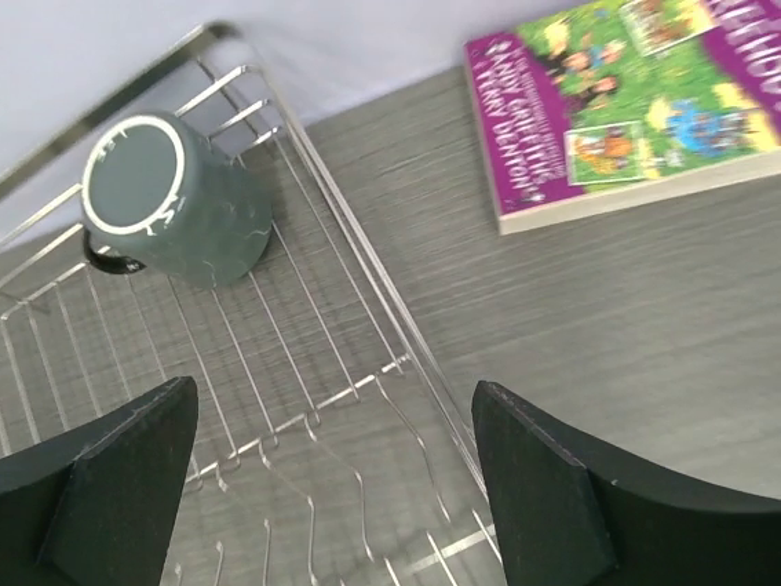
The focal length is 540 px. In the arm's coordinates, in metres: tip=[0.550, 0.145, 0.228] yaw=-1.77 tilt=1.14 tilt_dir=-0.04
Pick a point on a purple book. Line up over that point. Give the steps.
Purple book: pixel (630, 95)
Where the gripper would land: (444, 432)
Error right in the picture ≈ 0.122 m
Error up in the picture ≈ 0.191 m
Picture right, in the arm's axes = (cos(yaw), sin(yaw)) = (cos(-1.77), sin(-1.77)) = (-0.198, -0.980)
Picture up, in the arm's axes = (-sin(yaw), cos(yaw)) = (0.980, -0.198)
Move = error right · picture right + error up · picture up = 0.122 · (-0.198, -0.980) + 0.191 · (0.980, -0.198) = (0.163, -0.157) m
Target = tip + move = (0.550, 0.145) + (0.163, -0.157) = (0.713, -0.012) m
Length of the move = √(0.163² + (-0.157)²) = 0.226 m
Already lined up (within 0.02 m)? 0.226 ≥ 0.02, so no
